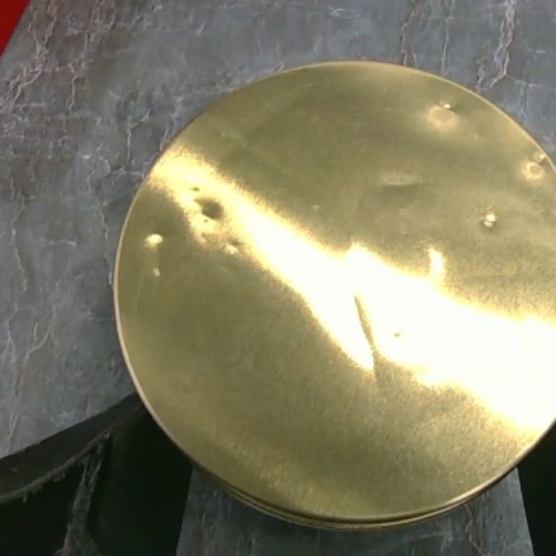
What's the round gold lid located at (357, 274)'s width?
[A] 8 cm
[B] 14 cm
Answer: [A] 8 cm
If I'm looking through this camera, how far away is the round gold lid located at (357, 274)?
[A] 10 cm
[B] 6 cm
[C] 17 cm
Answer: [A] 10 cm
